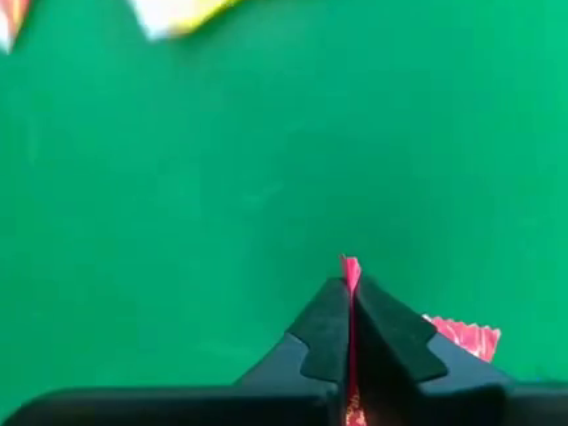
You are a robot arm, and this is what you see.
Operator: If I'm looking through this camera, how far away is the surface at <49, 23>?
Robot: 0.153m
Operator: If I'm looking through this camera, how far away is the surface at <341, 280>?
Robot: 0.099m
Operator: If I'm looking through this camera, how far away is the surface at <537, 165>?
Robot: 0.139m
